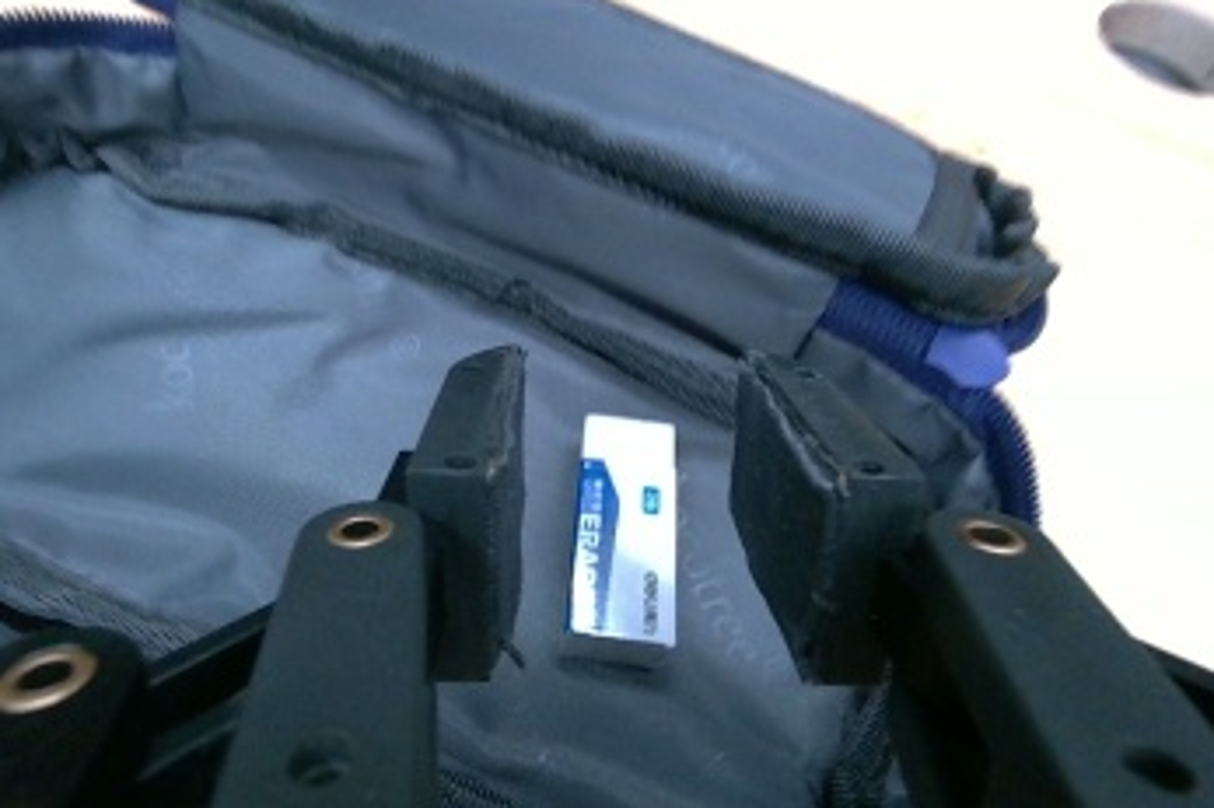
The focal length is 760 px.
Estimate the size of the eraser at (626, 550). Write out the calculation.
Real span ≈ 4.5 cm
Endpoints: (617, 664), (638, 420)
Apparent span = √((638 − 617)² + (664 − 420)²) = 245 px
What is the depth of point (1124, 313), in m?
0.19
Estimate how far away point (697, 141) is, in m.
0.14
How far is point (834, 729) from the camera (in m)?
0.13
